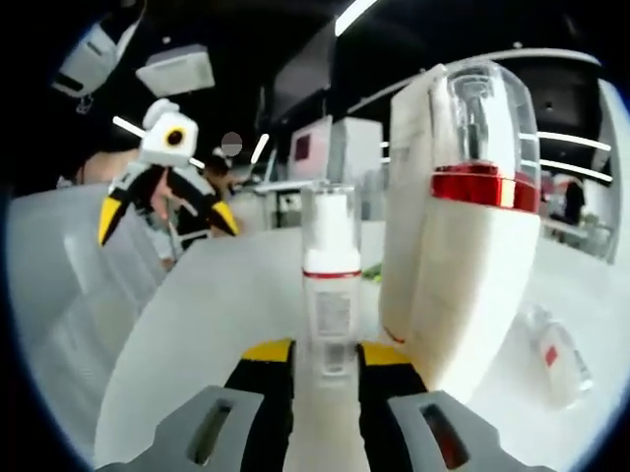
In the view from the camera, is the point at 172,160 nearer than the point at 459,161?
No

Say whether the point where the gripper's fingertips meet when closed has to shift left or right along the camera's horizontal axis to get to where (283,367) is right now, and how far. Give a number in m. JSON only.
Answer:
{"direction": "left", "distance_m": 0.030}

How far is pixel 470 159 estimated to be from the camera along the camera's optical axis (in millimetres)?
54

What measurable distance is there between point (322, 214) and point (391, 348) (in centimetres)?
7.7

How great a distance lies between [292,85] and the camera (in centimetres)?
69.3

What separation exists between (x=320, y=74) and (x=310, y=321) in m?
0.715

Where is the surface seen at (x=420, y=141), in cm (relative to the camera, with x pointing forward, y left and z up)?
(8.5, -4.5, 5.1)

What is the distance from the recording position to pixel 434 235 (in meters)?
0.065

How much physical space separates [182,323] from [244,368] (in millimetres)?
144

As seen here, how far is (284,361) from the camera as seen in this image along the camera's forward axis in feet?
0.265

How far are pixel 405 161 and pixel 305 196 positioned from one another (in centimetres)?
5.7

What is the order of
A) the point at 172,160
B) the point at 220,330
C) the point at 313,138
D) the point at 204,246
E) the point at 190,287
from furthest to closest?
the point at 313,138 > the point at 204,246 > the point at 190,287 > the point at 172,160 > the point at 220,330

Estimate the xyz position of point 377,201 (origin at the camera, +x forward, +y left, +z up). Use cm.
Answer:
(380.6, -94.3, 85.6)

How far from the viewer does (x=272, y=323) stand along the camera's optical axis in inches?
7.09

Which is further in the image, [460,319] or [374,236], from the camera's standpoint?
[374,236]

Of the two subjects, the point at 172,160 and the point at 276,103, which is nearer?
the point at 172,160

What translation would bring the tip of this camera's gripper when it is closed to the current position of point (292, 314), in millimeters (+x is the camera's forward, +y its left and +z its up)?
(68, 45, -11)

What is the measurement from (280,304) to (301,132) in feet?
2.778

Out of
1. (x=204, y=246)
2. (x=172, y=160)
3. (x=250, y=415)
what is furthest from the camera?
(x=204, y=246)

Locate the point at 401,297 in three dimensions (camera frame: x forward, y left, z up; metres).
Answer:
(0.106, -0.040, -0.028)

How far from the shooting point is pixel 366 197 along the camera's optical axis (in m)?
4.055

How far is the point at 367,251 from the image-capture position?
389 mm

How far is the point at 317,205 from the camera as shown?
0.090m

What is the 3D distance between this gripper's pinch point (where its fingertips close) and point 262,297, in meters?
0.129

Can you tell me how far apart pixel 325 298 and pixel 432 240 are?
0.055 meters

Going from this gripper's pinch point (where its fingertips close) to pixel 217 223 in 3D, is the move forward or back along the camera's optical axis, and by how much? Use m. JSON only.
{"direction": "forward", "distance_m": 0.113}

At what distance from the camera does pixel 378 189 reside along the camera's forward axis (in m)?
3.767
